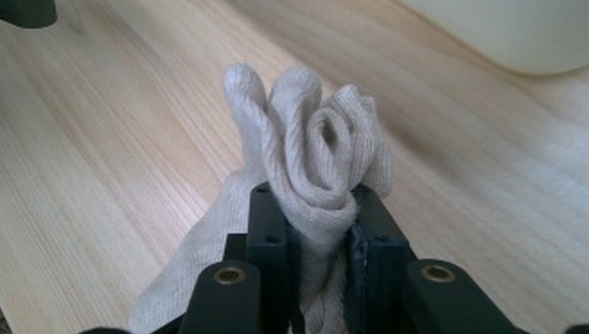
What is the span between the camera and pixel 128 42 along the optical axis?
0.201 metres

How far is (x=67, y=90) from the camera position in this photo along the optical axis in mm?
206

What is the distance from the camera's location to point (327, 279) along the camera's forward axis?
0.091 m

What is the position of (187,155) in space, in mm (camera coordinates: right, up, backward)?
(-48, 5, -173)

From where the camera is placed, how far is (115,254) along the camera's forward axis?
6.77 inches

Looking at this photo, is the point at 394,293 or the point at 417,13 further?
the point at 417,13

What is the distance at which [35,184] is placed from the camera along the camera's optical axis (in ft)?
0.647

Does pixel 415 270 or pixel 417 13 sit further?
pixel 417 13

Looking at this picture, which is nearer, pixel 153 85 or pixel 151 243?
pixel 151 243

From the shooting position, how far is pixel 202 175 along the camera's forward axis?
0.168 meters

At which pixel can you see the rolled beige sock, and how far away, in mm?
[304, 158], 88 mm

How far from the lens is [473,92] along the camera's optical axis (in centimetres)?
14.4

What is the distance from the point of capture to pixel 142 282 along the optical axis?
0.164m

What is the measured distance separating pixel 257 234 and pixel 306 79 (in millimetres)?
39

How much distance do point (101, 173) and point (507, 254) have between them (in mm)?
174

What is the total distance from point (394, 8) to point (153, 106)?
0.379 feet

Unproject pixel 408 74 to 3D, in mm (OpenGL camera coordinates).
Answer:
(43, 35, -153)
